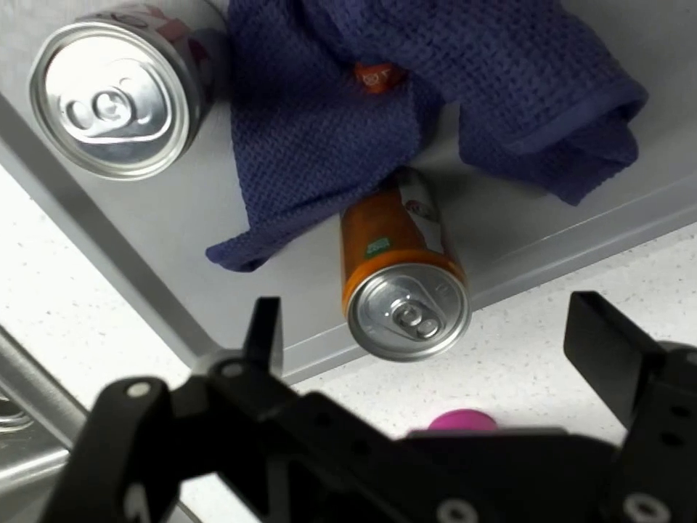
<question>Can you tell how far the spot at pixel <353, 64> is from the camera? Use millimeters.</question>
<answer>251 millimeters.</answer>
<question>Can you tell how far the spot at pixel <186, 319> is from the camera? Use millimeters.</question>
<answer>355 millimeters.</answer>
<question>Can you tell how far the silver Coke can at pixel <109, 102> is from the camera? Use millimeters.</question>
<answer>177 millimeters.</answer>
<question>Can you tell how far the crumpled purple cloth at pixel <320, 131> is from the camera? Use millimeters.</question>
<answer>286 millimeters.</answer>
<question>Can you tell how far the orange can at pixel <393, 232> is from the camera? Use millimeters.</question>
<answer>236 millimeters.</answer>
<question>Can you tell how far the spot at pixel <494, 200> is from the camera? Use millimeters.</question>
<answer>318 millimeters.</answer>
